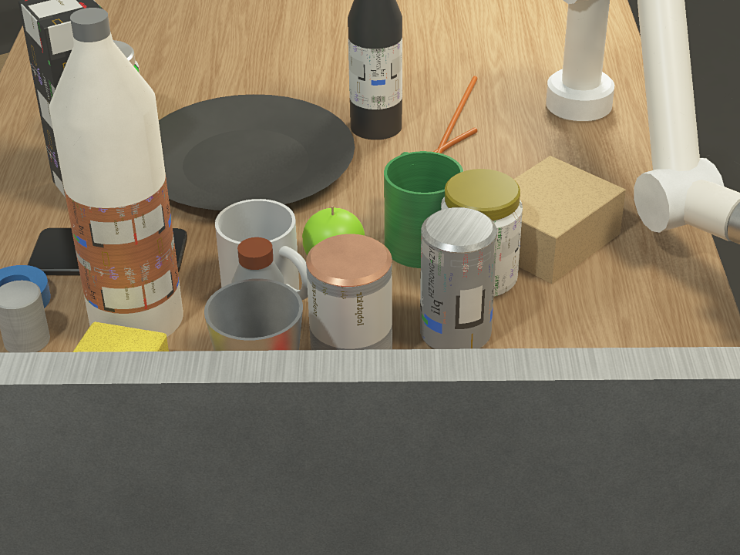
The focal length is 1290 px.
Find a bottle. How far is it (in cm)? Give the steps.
Pixel: (115, 183)
Opposite edges: (62, 180), (163, 167)
Apparent size = √((163 − 62)² + (180 − 167)²) = 102 px
Physical size ≈ 8.5 cm
Depth = focal length × physical size ÷ apparent size = 1290 × 8.5 ÷ 102 = 107.5 cm
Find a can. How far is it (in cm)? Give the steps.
Pixel: (350, 294)
Opposite edges: (307, 291), (391, 291)
Apparent size = 391 − 307 = 84 px
Physical size ≈ 7.2 cm
Depth = focal length × physical size ÷ apparent size = 1290 × 7.2 ÷ 84 = 110.6 cm
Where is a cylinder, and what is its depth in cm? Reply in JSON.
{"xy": [22, 317], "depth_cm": 115.6}
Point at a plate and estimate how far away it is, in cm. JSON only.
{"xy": [252, 150], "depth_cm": 145.1}
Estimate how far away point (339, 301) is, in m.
1.10
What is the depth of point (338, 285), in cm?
108.6
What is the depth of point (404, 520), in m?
0.58
